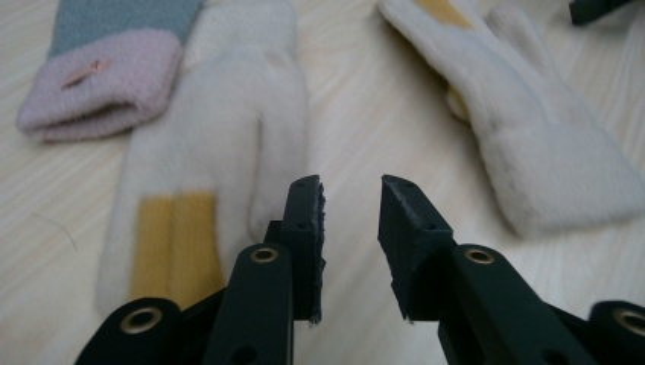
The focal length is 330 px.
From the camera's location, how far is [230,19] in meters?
0.212

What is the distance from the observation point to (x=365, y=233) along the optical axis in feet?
0.515

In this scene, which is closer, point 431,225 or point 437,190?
point 431,225

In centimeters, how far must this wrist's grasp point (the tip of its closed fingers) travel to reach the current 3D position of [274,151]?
5.6

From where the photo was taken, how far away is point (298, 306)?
8.0cm

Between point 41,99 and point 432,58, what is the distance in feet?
0.676

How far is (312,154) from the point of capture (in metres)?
0.177

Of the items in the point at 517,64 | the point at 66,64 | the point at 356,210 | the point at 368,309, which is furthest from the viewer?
the point at 517,64

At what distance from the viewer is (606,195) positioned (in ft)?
0.502

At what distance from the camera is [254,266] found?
0.223ft

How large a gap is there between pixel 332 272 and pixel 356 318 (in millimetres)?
22

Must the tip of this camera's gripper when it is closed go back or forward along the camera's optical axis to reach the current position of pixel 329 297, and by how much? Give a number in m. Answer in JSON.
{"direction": "forward", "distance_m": 0.029}

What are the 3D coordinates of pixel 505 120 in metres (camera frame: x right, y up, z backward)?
(0.089, 0.030, -0.159)

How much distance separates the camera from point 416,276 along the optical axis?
0.078m

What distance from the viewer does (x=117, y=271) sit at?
0.467 ft

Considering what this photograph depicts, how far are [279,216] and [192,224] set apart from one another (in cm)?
3.6

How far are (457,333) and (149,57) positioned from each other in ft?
0.634

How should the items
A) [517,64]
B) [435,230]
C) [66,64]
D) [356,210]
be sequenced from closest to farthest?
[435,230] → [356,210] → [66,64] → [517,64]

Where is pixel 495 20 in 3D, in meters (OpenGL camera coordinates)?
(0.126, 0.118, -0.239)

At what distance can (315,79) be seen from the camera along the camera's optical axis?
204 millimetres

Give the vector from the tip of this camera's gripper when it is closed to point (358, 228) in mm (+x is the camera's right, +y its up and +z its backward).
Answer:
(7, -15, -44)

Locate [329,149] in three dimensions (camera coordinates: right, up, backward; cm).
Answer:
(0.4, 1.8, -17.9)

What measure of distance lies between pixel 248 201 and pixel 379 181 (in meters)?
0.067

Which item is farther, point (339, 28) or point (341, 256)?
point (339, 28)

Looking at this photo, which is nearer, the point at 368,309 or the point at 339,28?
the point at 368,309

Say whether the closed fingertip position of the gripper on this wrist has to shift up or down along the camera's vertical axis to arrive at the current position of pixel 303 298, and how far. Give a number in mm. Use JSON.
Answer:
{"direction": "down", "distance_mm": 21}

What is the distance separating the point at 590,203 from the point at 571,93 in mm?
94
